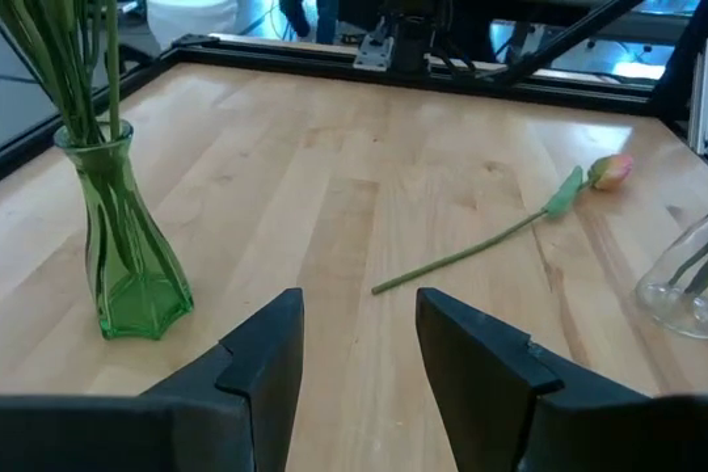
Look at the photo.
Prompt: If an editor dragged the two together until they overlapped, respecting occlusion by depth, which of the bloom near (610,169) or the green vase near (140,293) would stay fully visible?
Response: The green vase.

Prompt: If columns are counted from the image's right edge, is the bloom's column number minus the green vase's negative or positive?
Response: Negative.

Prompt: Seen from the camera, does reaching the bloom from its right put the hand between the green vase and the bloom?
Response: No.

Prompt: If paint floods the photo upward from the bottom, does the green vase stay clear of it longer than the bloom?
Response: No.

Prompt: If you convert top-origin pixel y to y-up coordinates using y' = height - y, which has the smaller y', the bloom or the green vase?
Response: The green vase.

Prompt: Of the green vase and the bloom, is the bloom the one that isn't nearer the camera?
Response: Yes.

